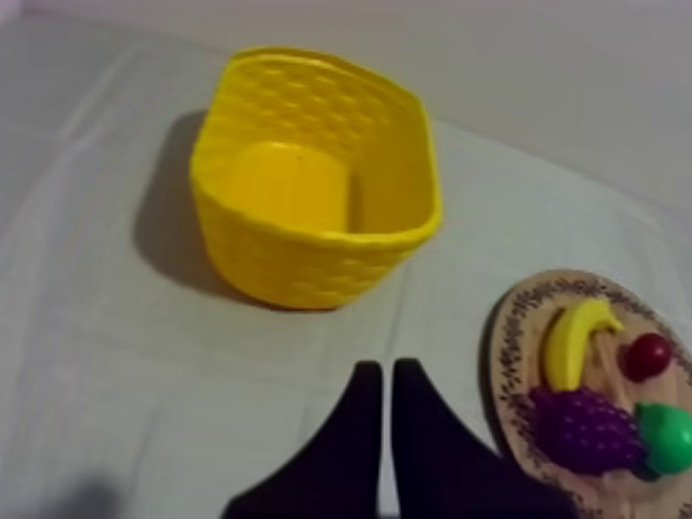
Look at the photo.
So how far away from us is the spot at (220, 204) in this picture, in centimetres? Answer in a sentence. The estimated depth of the spot at (220, 204) from the camera is 34.3 cm.
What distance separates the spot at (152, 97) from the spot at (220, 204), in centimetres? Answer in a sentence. The actual distance between the spot at (152, 97) and the spot at (220, 204) is close to 29.4 cm.
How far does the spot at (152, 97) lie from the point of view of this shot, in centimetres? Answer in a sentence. Looking through the camera, the spot at (152, 97) is about 55.7 cm away.
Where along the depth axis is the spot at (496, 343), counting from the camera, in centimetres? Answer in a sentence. The estimated depth of the spot at (496, 343) from the camera is 47.7 cm.
